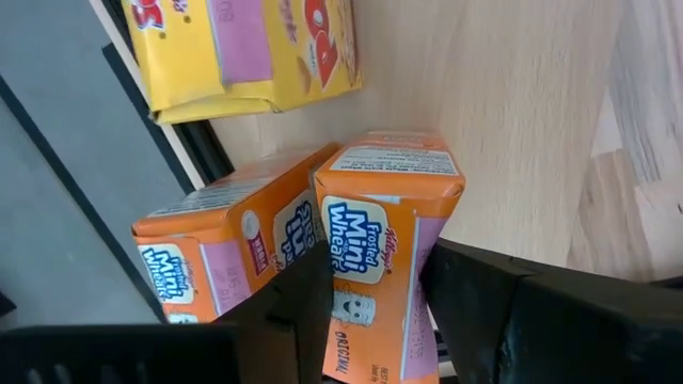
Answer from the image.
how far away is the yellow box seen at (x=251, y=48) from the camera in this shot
The distance from the camera to the yellow box seen at (x=251, y=48) is 86mm.
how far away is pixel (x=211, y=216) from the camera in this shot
The distance from the camera to pixel (x=211, y=216) is 109mm.
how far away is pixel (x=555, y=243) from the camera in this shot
The distance from the camera to pixel (x=555, y=243) is 208mm.
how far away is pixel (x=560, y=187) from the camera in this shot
The distance from the camera to pixel (x=560, y=187) is 196mm.
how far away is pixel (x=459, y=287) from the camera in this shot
The distance from the camera to pixel (x=459, y=287) is 76mm.
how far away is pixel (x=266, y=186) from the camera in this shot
The distance from the camera to pixel (x=266, y=186) is 128mm.
